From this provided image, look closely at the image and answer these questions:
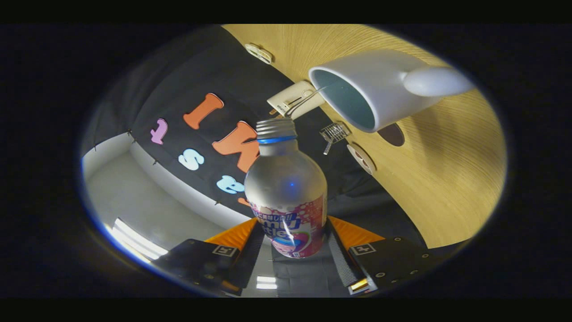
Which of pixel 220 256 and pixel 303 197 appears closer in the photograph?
pixel 220 256

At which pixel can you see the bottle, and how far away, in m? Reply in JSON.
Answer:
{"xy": [286, 197], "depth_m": 0.093}

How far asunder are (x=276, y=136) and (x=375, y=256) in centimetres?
10.8

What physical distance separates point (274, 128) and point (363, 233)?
4.58 inches

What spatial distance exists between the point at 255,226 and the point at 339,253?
7.7 cm

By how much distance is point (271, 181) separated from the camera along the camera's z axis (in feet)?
0.309

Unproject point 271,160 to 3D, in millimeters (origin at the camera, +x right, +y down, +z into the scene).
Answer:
(-12, -5, 99)

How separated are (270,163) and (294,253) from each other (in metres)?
0.104

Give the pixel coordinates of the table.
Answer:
(451,170)

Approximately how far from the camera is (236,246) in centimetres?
8.4

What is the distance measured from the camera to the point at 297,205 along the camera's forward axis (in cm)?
9.6

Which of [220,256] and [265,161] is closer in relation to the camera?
[220,256]

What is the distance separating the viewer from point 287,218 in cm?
9.9

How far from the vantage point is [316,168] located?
0.351 feet

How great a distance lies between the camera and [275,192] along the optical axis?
0.305 feet

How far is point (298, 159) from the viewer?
0.102 meters

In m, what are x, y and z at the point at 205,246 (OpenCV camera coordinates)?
(-0.055, 0.060, 0.071)

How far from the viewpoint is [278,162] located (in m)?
0.097
